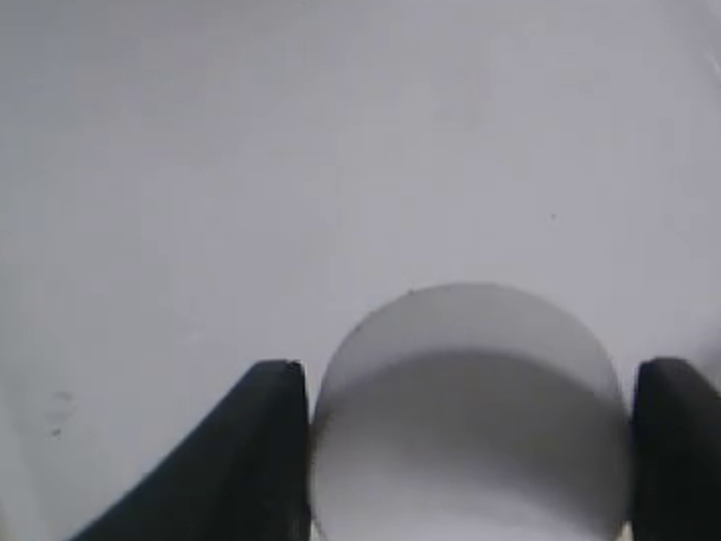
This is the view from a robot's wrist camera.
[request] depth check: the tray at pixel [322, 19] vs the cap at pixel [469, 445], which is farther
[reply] The tray.
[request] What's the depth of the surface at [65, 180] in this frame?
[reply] About 23.2 centimeters.
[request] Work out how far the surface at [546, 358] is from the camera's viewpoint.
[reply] About 10.9 centimeters.
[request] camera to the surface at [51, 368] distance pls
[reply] About 22.1 centimeters.
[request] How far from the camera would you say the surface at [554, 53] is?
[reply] About 24.8 centimeters.
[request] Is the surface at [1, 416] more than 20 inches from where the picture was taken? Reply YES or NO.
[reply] NO.
